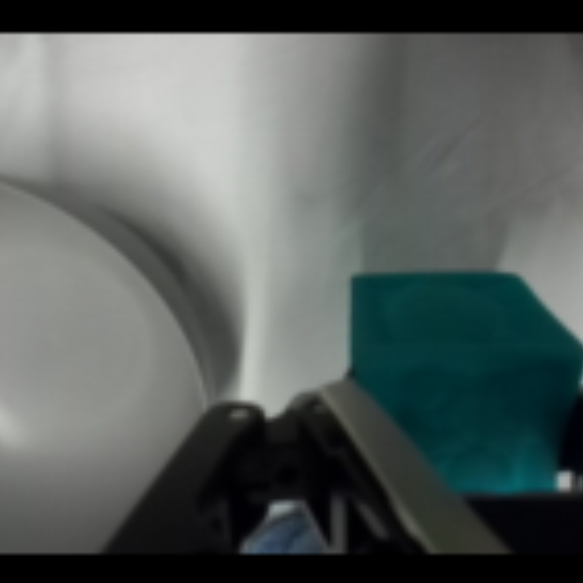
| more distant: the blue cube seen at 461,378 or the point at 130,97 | the point at 130,97 |
